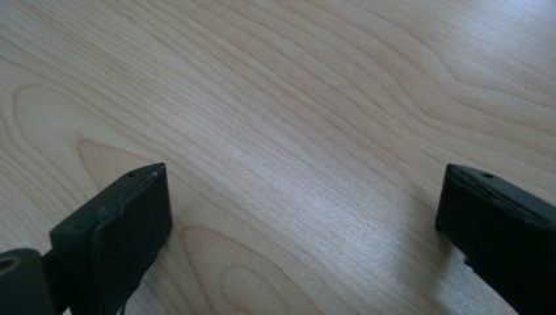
[request] how far away is the point at (270, 105) from the camera in this shot
[cm] Format: JSON
[reply] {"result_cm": 11.9}
[request] Could you estimate how far the point at (138, 130) is from the camera, in cm? Format: JSON
[reply] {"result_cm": 11.5}
[request] Can you tell me whether the point at (477, 124) or the point at (126, 197) is closer to the camera? Format: JSON
[reply] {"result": "point at (126, 197)"}
[request] need distance the point at (126, 197) to the point at (477, 124)
[cm] Format: JSON
[reply] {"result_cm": 12.9}
[request] Can you tell if the point at (213, 194) is closer to the camera than the point at (285, 78)? Format: JSON
[reply] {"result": true}
[request] Where along the depth axis is the point at (459, 133), counting from the camera, in cm? Format: JSON
[reply] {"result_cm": 11.4}
[request] how far away is the point at (459, 133) from the point at (213, 194)
[cm] Format: JSON
[reply] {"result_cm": 10.0}
